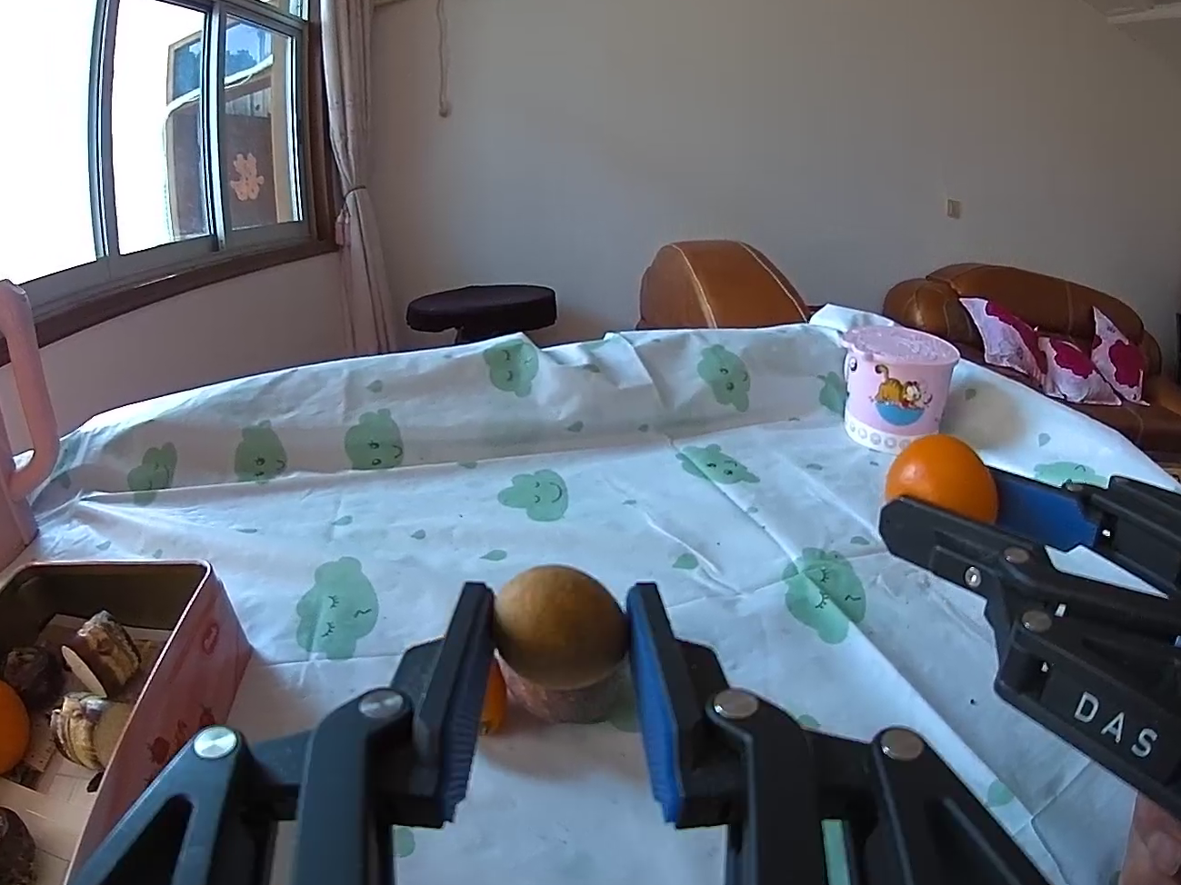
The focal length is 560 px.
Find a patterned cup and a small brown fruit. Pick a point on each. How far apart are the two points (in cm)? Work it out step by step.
Patterned cup: at (900, 372), depth ≈ 35.3 cm
Small brown fruit: at (562, 634), depth ≈ 10.4 cm
Difference in the image plane ≈ 27.1 cm
Depth difference = 35.3 - 10.4 = 24.9 cm
Straight-line distance = sqrt(difference in the image plane^2 + depth difference^2) = sqrt(27.1^2 + 24.9^2) = 36.8 cm
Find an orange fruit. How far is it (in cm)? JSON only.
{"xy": [935, 471], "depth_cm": 13.2}
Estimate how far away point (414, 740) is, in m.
0.073
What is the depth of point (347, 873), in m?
0.044
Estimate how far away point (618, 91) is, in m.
2.053
